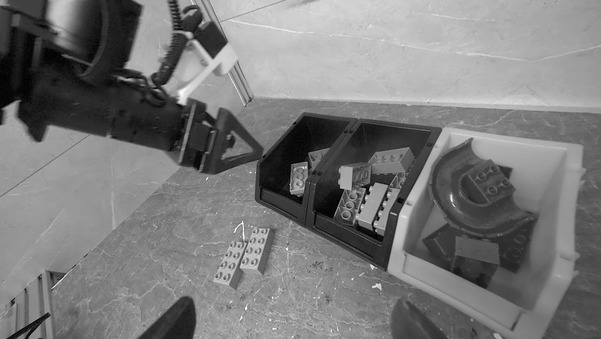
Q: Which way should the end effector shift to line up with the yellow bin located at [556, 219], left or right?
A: Right
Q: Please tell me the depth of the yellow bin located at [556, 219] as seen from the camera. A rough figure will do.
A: Approx. 19 centimetres
